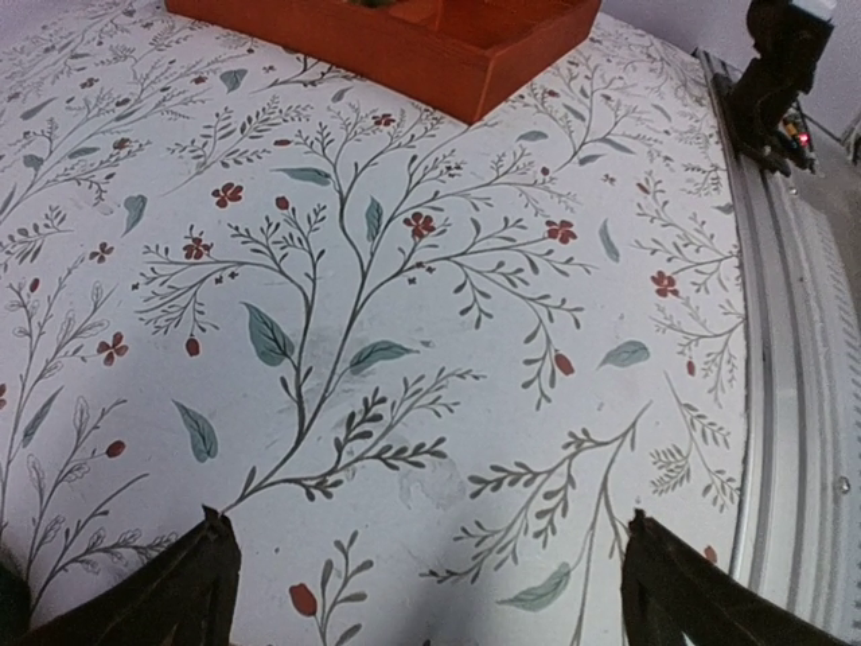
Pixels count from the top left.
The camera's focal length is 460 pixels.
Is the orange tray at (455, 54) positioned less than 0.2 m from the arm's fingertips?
no

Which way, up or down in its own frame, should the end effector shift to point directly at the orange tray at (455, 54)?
up

